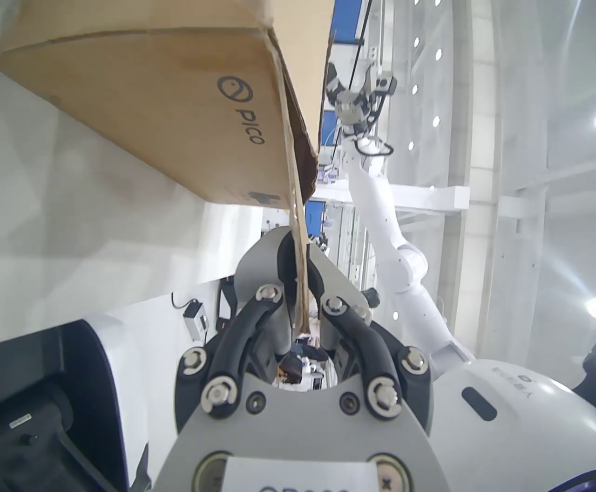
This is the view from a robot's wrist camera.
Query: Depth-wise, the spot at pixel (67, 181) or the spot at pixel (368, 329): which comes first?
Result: the spot at pixel (368, 329)
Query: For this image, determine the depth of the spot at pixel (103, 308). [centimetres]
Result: approx. 19.7 centimeters
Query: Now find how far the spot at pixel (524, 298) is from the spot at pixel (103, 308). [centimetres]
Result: approx. 608.2 centimeters
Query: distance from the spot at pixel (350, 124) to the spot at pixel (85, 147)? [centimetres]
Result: approx. 47.6 centimeters
